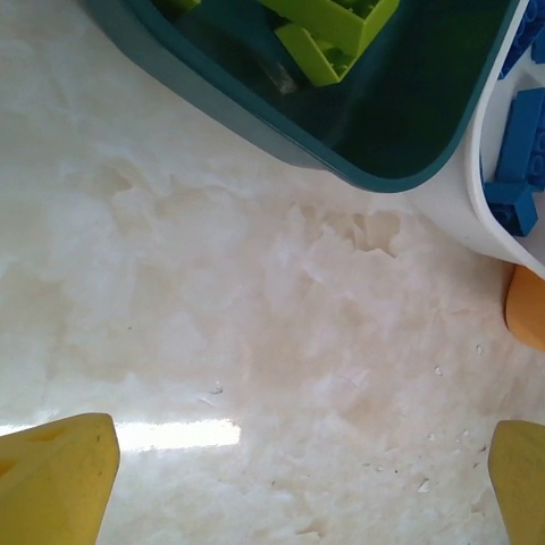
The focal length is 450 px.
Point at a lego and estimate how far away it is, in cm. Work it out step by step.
Location: (537, 110)
Edges: (519, 182), (542, 88)
Apparent size = √((542 − 519)² + (182 − 88)²) = 97 px
Physical size ≈ 6.4 cm
Distance = focal length × physical size / apparent size = 450 × 6.4 / 97 = 29.7 cm
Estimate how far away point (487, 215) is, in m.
0.215
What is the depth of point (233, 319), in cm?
22.0
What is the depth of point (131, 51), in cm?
15.5
